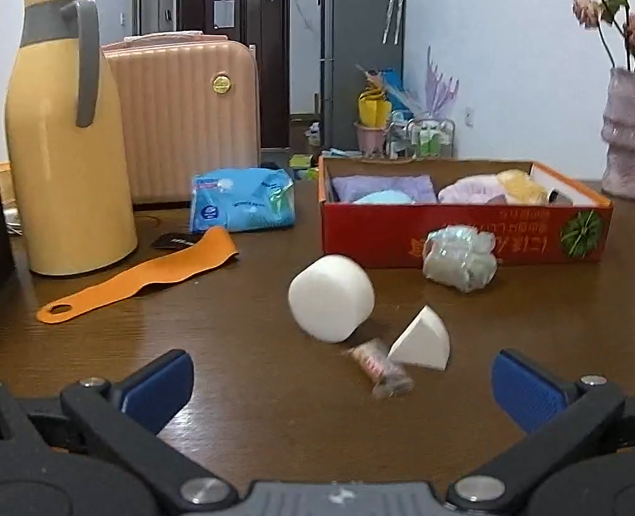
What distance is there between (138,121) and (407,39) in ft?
8.954

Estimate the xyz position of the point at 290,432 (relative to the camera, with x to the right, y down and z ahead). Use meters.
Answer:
(-0.017, 0.104, 0.268)

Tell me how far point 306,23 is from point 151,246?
4518 mm

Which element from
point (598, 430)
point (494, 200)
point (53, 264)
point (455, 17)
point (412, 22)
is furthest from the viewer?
point (412, 22)

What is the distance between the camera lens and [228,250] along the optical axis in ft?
1.635

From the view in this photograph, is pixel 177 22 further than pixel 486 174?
Yes

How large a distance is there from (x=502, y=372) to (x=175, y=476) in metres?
0.100

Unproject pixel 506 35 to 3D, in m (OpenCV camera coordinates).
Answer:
(0.719, -0.852, 1.558)

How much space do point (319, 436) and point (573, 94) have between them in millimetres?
1343

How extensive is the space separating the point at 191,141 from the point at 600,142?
3.539 ft

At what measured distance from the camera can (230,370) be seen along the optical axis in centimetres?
32.4

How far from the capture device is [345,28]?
290.1 cm

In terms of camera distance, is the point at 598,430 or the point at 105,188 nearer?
the point at 598,430

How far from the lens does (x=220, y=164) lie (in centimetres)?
64.7

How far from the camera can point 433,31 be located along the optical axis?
237.7 cm

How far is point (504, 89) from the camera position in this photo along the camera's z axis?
1.650 m

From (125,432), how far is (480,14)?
2133 millimetres

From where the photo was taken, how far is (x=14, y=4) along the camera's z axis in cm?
215.1

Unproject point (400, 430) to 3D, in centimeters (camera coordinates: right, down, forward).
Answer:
(4.9, 10.4, 26.7)

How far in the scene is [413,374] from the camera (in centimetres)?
31.7

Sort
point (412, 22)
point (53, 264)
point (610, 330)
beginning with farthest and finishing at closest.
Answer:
point (412, 22), point (53, 264), point (610, 330)

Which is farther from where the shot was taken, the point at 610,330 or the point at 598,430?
the point at 610,330

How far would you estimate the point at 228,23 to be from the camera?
4325mm
